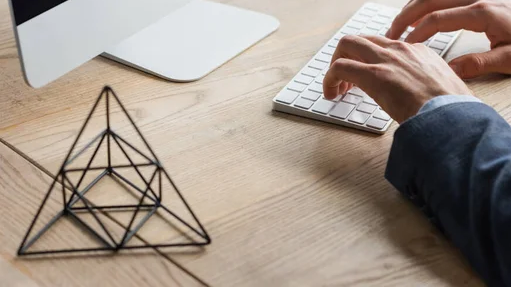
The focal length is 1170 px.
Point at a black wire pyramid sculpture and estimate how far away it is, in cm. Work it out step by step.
Position in the image: (135, 189)
Opposite edges: (51, 185), (191, 209)
Size in the image = √((191 − 51)² + (209 − 185)²) = 142 px
Real size ≈ 12.5 cm
Depth = focal length × real size / size in the image = 1170 × 12.5 / 142 = 103.0 cm
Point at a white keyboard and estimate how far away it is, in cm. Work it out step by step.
Position in the image: (355, 99)
Opposite edges: (299, 115), (411, 27)
Size in the image = √((411 − 299)² + (115 − 27)²) = 142 px
Real size ≈ 14.3 cm
Depth = focal length × real size / size in the image = 1170 × 14.3 / 142 = 117.8 cm
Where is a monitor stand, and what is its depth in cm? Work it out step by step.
Position in the image: (192, 40)
Opposite edges: (104, 56), (276, 20)
Size in the image = √((276 − 104)² + (56 − 20)²) = 176 px
Real size ≈ 19.0 cm
Depth = focal length × real size / size in the image = 1170 × 19.0 / 176 = 126.3 cm
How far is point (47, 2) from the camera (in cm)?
101.8
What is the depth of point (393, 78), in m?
1.117
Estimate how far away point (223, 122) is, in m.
1.139
